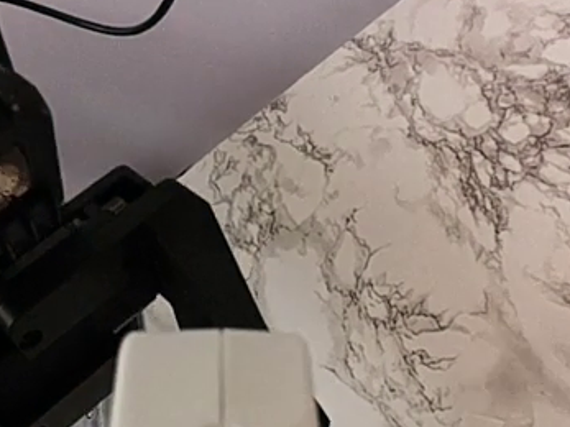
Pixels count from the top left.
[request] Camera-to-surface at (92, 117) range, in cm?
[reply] Somewhere near 67.5 cm.
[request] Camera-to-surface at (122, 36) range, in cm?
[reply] Somewhere near 63.3 cm.
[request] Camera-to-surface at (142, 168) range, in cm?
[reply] Somewhere near 72.7 cm.
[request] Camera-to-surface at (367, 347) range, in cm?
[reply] Somewhere near 37.2 cm.
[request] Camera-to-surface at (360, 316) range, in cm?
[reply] Somewhere near 39.3 cm.
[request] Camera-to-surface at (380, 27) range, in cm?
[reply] Somewhere near 62.8 cm.
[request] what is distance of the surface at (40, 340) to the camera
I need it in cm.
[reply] The camera is 14.8 cm from the surface at (40, 340).
